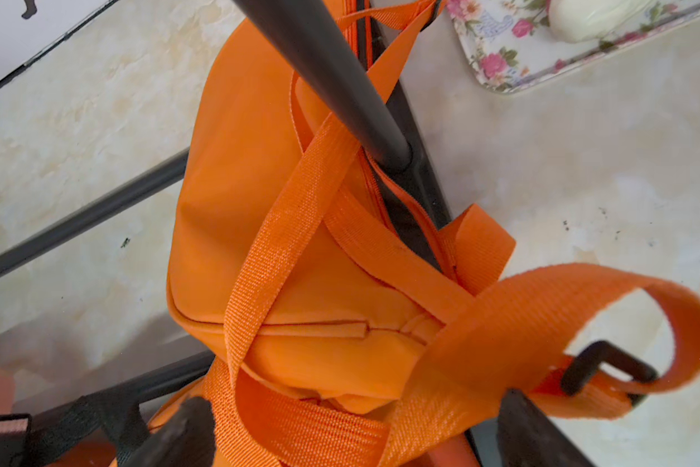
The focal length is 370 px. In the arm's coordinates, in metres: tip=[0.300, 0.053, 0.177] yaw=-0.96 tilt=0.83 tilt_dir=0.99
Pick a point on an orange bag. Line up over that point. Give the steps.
Orange bag: pixel (370, 351)
Going straight down, the gripper lands at: (389, 397)
Offset right in the image: about -0.020 m
Offset up in the image: about 0.010 m
Image right, in the arm's axes = (cos(yaw), sin(yaw)) = (cos(-0.96), sin(-0.96)) = (0.574, -0.819)
Image up, in the arm's axes = (-sin(yaw), cos(yaw)) = (0.819, 0.574)
Move = offset right * image right + offset up * image up = -0.020 * (0.574, -0.819) + 0.010 * (0.819, 0.574) = (-0.003, 0.022) m
New position = tip + move = (0.300, 0.053) + (-0.003, 0.022) = (0.297, 0.075) m
Distance to move = sqrt((-0.003)^2 + 0.022^2) = 0.022 m
Lined up to begin with (within 0.02 m)? 0.022 >= 0.02, so no
